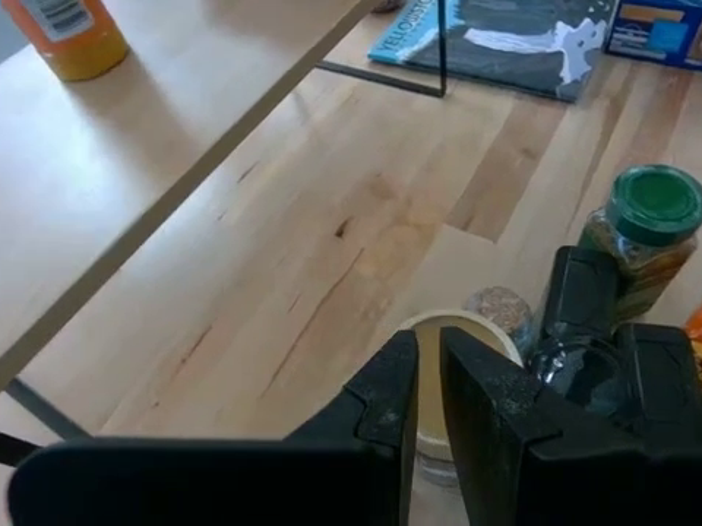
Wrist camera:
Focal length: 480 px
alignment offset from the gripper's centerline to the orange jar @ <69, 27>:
7 inches to the left, 4 inches up
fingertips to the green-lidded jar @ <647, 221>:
7 inches
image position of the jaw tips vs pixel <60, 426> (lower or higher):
higher
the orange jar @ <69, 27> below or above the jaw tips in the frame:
above
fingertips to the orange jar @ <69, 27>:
11 inches
